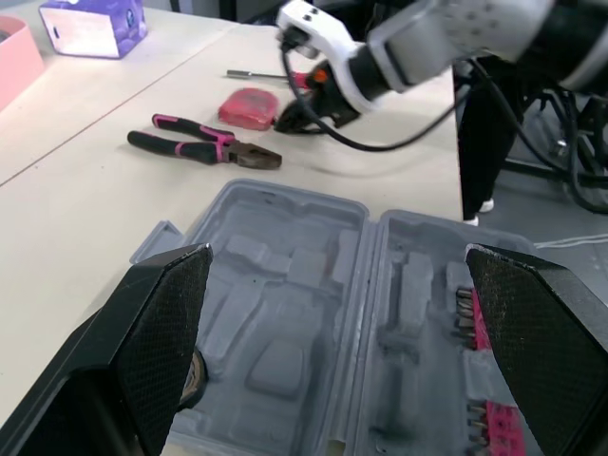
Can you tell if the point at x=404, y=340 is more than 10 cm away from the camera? yep
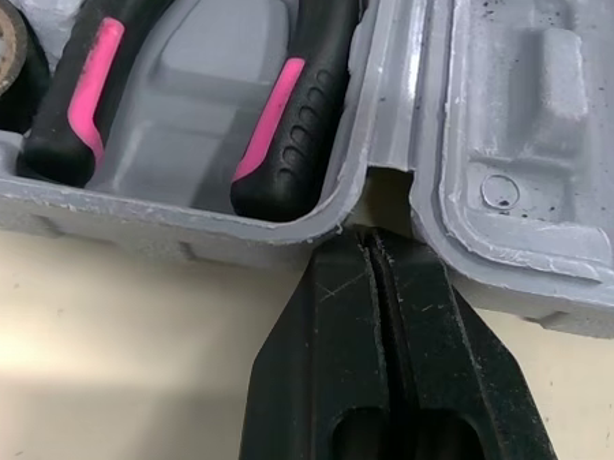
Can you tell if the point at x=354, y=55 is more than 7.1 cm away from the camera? yep
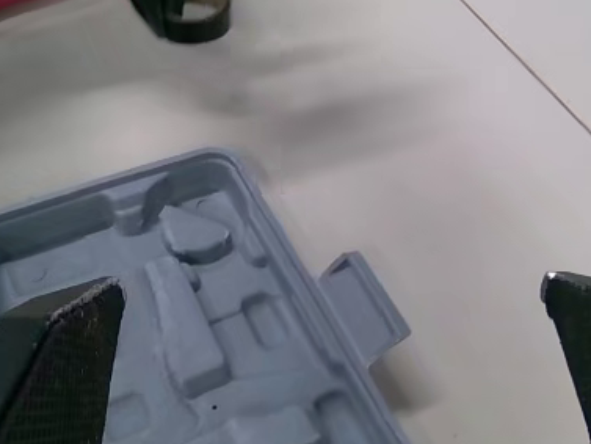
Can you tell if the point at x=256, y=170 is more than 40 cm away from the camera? nope
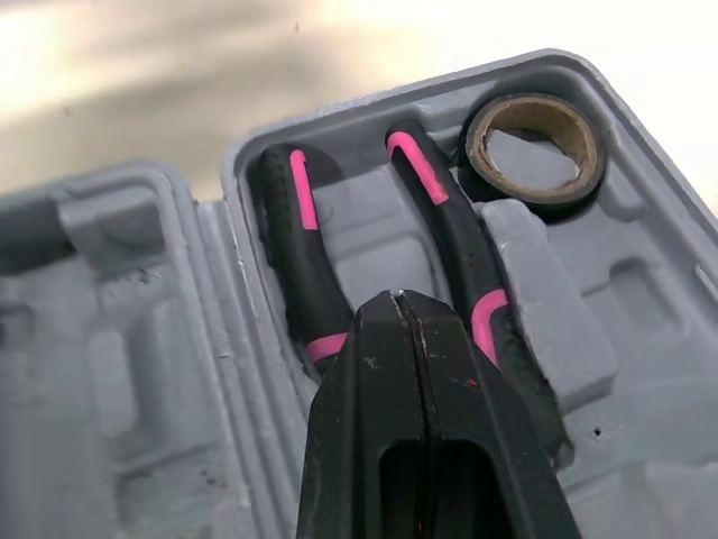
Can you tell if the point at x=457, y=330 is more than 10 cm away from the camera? nope
